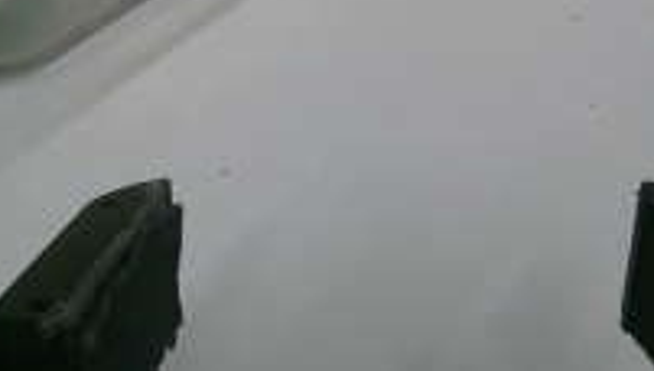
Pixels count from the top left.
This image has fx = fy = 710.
The camera sees the point at (359,92) at a depth of 19.9 cm.
The depth of the point at (372,8) minus the depth of the point at (297,219) comes out to 5.1 cm.
Of the point at (447,242) and the point at (21,366), the lower depth value goes to the point at (21,366).
The point at (229,245) is at a depth of 17.0 cm.
In camera coordinates, the point at (180,112) has a depth of 20.3 cm.
